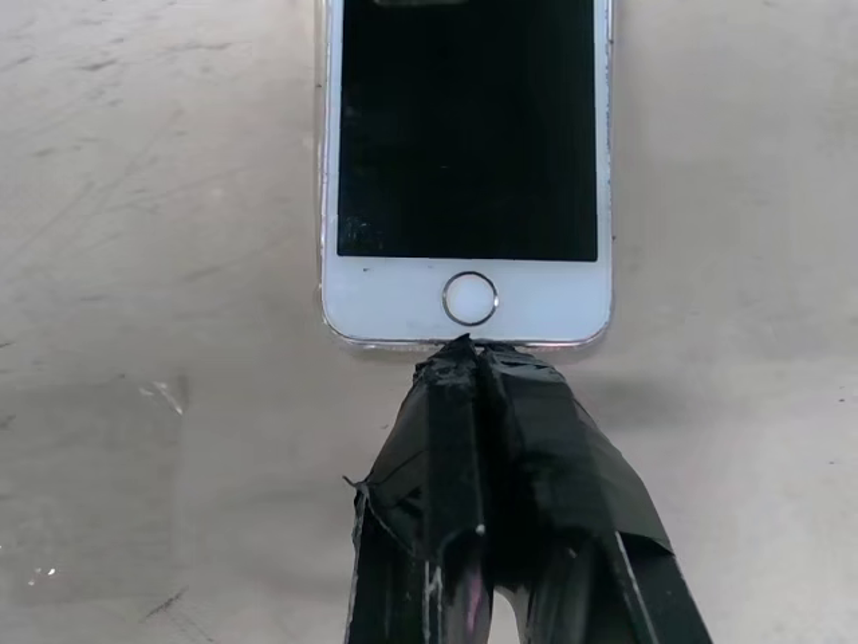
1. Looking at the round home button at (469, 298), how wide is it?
1.1 cm
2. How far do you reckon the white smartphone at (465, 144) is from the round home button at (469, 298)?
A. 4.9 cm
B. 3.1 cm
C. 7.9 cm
B
